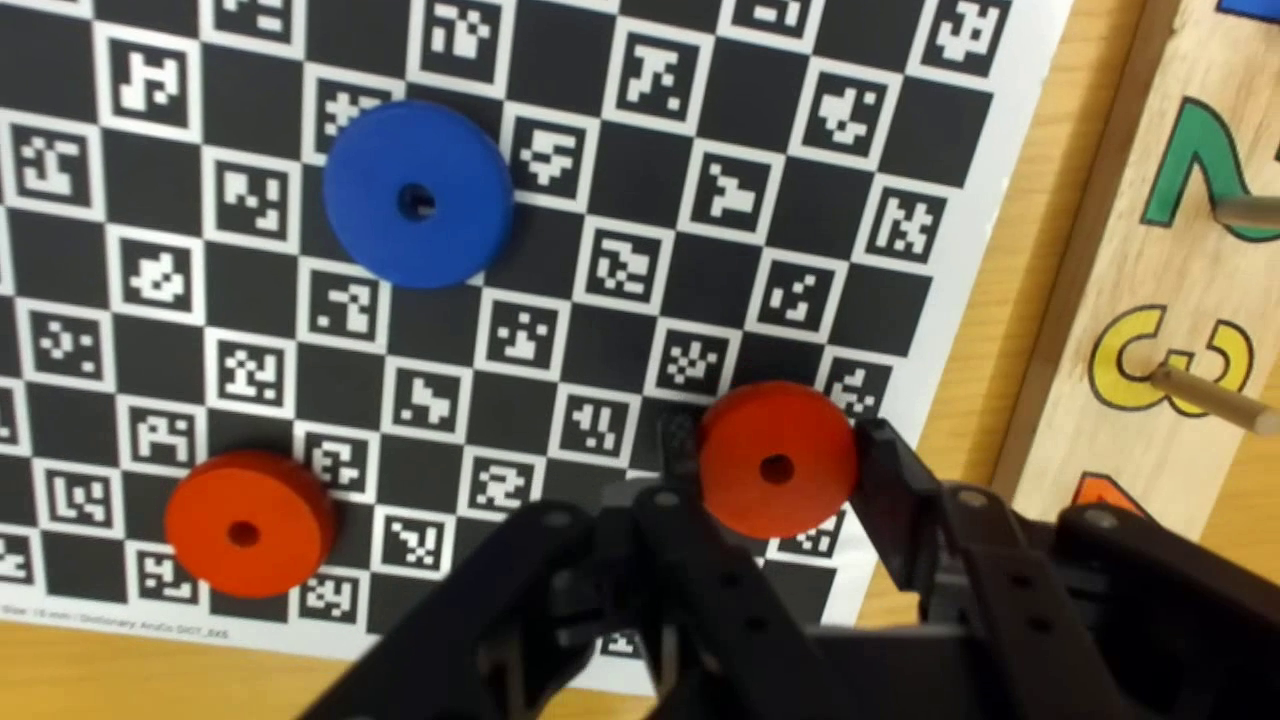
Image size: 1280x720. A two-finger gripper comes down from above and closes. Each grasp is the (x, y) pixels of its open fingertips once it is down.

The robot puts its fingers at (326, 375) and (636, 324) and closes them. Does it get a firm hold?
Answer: No

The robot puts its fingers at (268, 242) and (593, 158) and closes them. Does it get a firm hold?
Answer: Yes

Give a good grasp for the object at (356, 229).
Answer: [[342, 55], [501, 314]]

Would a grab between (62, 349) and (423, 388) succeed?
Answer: No

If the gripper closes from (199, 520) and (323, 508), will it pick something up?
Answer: No

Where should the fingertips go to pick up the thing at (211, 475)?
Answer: [[150, 445], [362, 580]]

